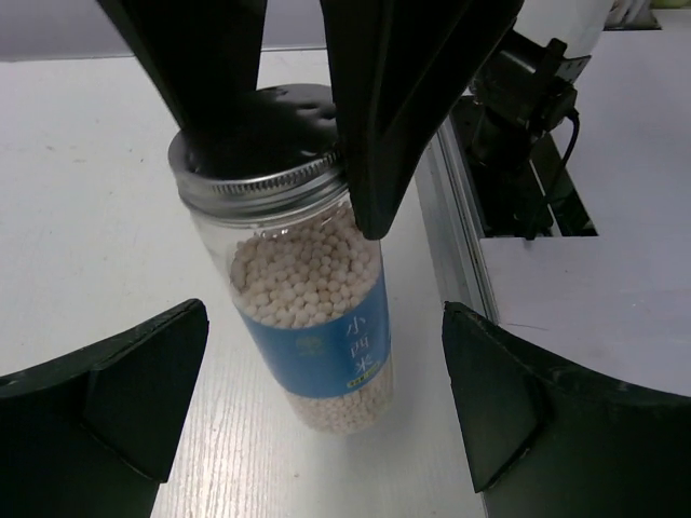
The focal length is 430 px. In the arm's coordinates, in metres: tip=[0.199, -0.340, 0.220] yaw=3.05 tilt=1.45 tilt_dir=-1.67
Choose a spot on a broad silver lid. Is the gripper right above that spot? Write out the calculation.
Broad silver lid: pixel (265, 169)
Where the gripper would land: (322, 310)
Offset right in the picture: about -0.013 m
Offset up in the picture: about 0.010 m
Picture right, in the arm's axes = (cos(yaw), sin(yaw)) = (cos(3.05), sin(3.05)) = (-0.996, 0.091)
Picture up, in the arm's axes = (-sin(yaw), cos(yaw)) = (-0.091, -0.996)
Move = offset right * picture right + offset up * picture up = -0.013 * (-0.996, 0.091) + 0.010 * (-0.091, -0.996) = (0.012, -0.011) m
Target = tip + move = (0.199, -0.340) + (0.012, -0.011) = (0.211, -0.351) m
Length of the move = sqrt(0.012^2 + (-0.011)^2) = 0.016 m
Lined up (within 0.02 m)? 0.016 < 0.02, so yes
